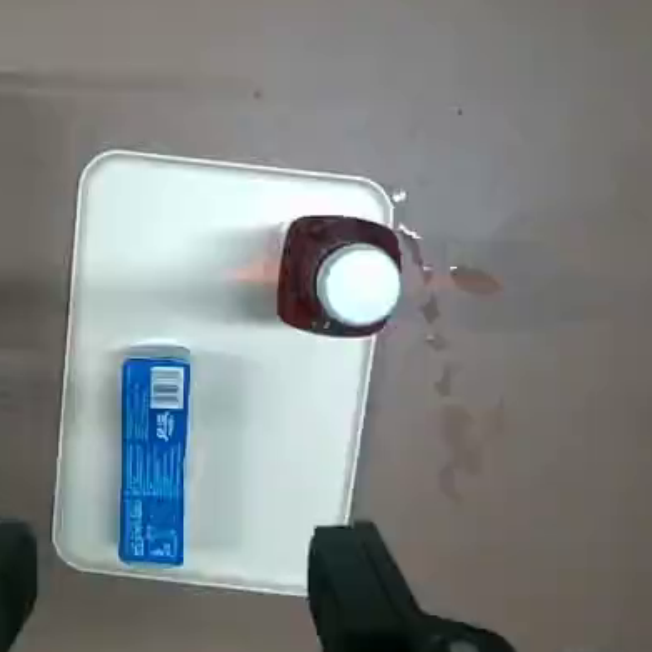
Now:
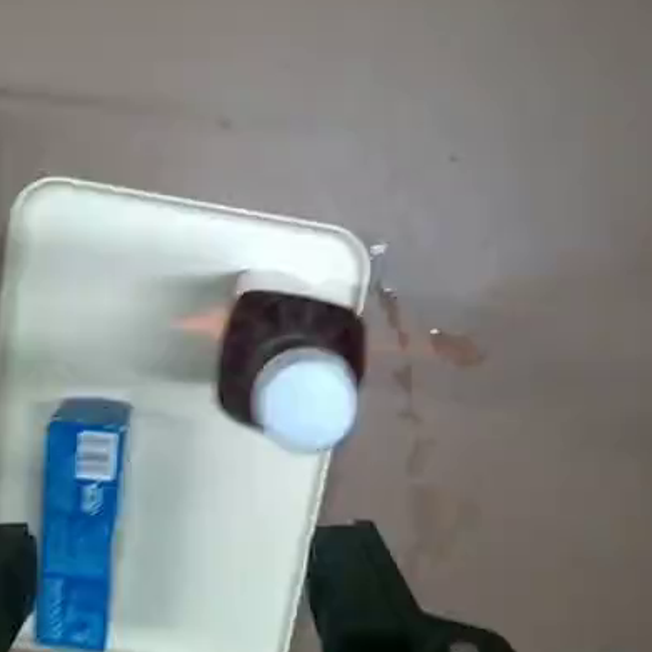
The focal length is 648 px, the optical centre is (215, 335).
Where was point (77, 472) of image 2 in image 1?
[151, 403]
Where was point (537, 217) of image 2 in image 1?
[539, 158]
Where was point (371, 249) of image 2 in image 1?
[392, 197]
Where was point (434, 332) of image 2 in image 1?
[453, 268]
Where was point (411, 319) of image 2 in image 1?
[432, 257]
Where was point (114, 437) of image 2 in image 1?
[181, 370]
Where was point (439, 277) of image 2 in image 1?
[455, 217]
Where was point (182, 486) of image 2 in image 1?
[239, 418]
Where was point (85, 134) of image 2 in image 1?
[138, 112]
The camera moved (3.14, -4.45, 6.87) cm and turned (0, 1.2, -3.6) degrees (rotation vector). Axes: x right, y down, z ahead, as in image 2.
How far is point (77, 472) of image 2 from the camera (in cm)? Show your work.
Same point in image 1: (151, 403)
Lens distortion: small
Without the rotation = (151, 403) rotated by (0, -1.2, 3.6) degrees = (133, 399)
Parallax in y = 399 - 472 = -73 px
Pixels from centre = 399 - 335 = 64 px
Depth = (focal length * move down - pixels from centre * move ahead) / parallax = (648 * (-4.45) - 64 * 6.87) / (-73) = (-2883.6 - 439.68) / (-73) = -3323.28 / (-73) = 45.5 cm
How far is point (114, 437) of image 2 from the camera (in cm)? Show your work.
Same point in image 1: (181, 370)
Lens distortion: small
Without the rotation = (181, 370) rotated by (0, -1.2, 3.6) degrees = (165, 367)
Parallax in y = 367 - 437 = -70 px
Pixels from centre = 367 - 335 = 32 px
Depth = (focal length * move down - pixels from centre * move ahead) / parallax = (648 * (-4.45) - 32 * 6.87) / (-70) = (-2883.6 - 219.84) / (-70) = -3103.44 / (-70) = 44.3 cm
